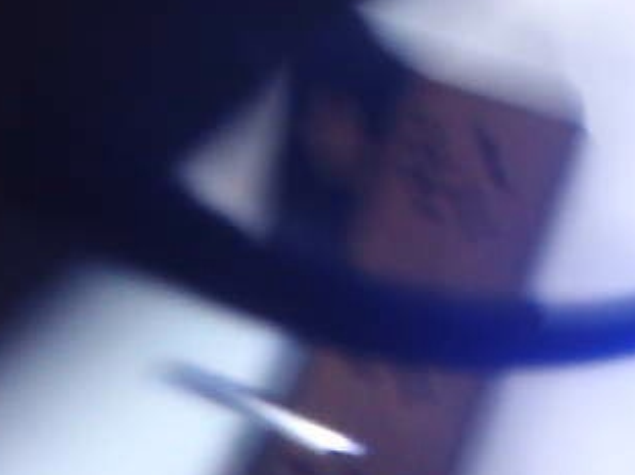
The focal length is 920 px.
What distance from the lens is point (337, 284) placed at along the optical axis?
0.722ft

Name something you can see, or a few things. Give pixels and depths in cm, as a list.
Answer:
- blurred strip (440,217): 21.4 cm

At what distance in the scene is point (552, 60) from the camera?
243 mm

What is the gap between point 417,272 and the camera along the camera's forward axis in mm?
215

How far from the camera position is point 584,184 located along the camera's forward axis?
239 millimetres

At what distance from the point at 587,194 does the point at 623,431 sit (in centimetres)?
6.1

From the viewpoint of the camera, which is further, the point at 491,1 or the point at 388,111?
the point at 491,1

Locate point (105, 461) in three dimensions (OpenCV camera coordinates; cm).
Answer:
(-5.4, 5.8, 25.4)

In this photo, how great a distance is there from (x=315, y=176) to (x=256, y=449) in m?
0.065

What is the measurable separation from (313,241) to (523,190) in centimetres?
5.1

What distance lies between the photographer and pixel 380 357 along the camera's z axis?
0.218m

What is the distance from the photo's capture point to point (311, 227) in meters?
0.221

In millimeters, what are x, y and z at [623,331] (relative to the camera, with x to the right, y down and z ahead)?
(79, 25, 233)

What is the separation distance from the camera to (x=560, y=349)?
23.6cm

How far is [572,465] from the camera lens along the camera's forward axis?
233 millimetres

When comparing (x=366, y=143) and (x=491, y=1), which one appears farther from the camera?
(x=491, y=1)
